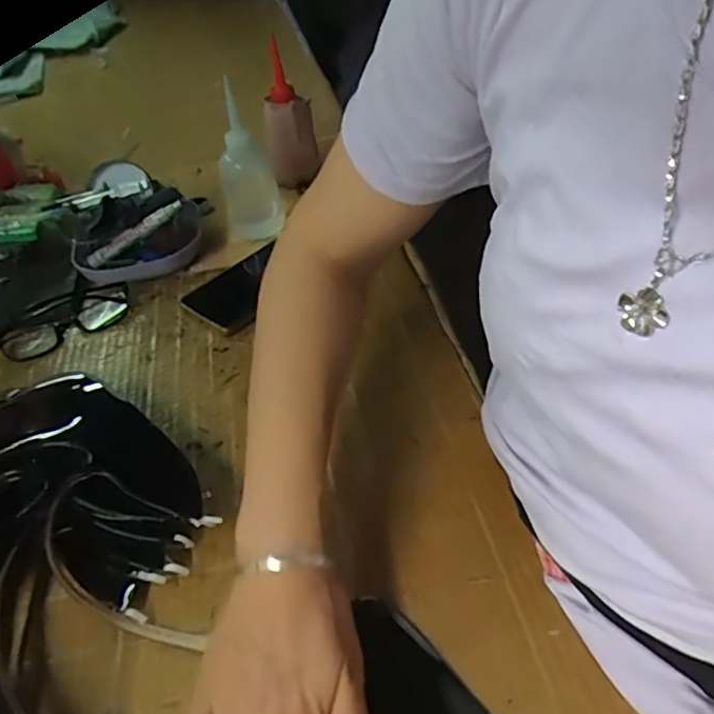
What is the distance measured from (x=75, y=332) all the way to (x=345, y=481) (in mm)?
328

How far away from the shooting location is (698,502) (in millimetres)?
208

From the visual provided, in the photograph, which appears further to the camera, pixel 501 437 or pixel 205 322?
pixel 205 322

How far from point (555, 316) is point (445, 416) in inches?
9.97

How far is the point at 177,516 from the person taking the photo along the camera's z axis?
39.9 cm

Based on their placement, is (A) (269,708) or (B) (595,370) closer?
(B) (595,370)

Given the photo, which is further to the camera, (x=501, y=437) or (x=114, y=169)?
(x=114, y=169)

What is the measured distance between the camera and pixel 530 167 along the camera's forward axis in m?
0.239

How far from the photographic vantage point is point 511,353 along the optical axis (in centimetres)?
27.8

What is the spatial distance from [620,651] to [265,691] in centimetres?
18.7

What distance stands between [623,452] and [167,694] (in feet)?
0.946

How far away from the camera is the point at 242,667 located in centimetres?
31.9

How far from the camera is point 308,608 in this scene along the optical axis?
0.323 meters

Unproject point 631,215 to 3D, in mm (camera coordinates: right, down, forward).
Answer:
(92, -47, 202)

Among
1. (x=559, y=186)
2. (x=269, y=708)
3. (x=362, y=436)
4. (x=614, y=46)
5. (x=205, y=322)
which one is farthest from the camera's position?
(x=205, y=322)

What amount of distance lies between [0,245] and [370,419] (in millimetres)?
454

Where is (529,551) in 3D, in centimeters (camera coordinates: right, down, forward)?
(11.0, 12.5, 39.2)

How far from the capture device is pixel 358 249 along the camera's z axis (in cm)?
40.8

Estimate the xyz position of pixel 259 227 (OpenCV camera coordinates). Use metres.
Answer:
(-0.116, -0.153, 0.717)

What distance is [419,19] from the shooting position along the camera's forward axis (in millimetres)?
277

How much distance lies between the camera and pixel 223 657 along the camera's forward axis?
0.324 metres

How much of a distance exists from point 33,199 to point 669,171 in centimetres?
70.0

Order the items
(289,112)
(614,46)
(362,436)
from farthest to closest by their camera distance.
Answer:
(289,112) > (362,436) > (614,46)
